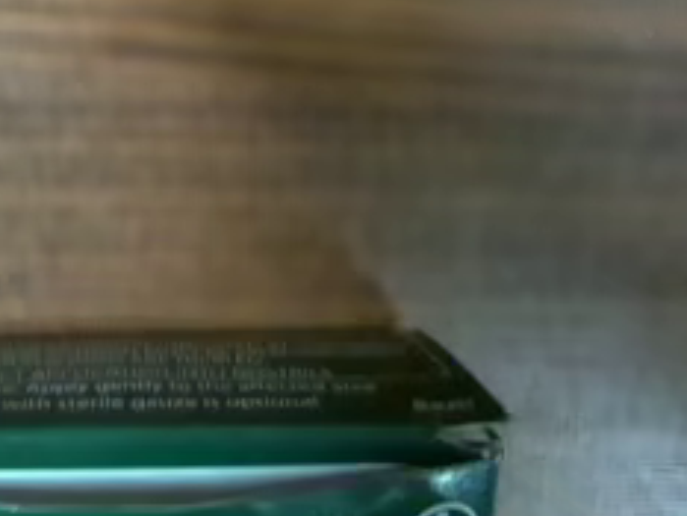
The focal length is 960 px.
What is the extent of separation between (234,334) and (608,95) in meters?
0.042

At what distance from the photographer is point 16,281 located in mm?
88

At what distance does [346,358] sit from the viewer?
9.1cm

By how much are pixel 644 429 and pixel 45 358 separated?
6.4 cm

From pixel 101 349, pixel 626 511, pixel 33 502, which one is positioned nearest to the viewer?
pixel 33 502

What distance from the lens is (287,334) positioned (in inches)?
3.78

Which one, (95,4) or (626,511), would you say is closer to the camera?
(95,4)

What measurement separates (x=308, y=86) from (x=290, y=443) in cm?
3.4

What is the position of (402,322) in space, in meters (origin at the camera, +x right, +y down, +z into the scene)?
(0.005, 0.006, 0.100)

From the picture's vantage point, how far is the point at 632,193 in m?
0.102

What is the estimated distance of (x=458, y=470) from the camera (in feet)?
0.252

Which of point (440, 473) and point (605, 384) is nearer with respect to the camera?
point (440, 473)

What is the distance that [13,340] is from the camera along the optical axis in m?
0.089

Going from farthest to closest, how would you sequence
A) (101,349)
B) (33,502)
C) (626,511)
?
(626,511) → (101,349) → (33,502)

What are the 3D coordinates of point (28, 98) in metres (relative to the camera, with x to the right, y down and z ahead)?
(-0.029, -0.015, 0.083)

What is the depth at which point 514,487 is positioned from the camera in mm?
110

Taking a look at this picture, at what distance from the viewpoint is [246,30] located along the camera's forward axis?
0.087 m

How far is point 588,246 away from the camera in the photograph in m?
0.103

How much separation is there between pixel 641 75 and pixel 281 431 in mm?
50

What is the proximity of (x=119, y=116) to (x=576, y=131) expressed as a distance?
0.044 meters

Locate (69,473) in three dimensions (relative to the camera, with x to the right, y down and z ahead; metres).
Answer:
(-0.020, 0.016, 0.070)

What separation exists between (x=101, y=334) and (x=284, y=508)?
2.9 centimetres

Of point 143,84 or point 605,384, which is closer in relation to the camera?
point 143,84
